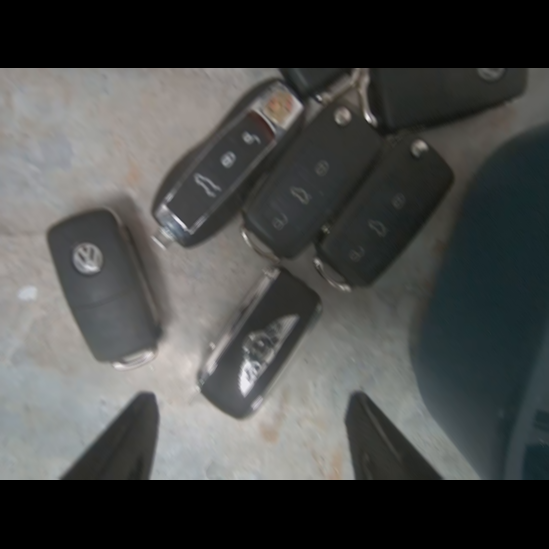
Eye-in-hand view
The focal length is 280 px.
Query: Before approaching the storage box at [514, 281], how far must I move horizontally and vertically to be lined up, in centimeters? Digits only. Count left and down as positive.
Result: -8.2, -3.7
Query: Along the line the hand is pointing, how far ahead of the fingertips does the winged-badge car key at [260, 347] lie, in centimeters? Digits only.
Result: 3.2
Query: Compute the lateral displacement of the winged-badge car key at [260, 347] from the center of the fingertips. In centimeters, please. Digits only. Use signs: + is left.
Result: -0.3
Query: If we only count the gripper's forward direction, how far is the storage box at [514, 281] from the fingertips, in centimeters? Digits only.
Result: 1.2
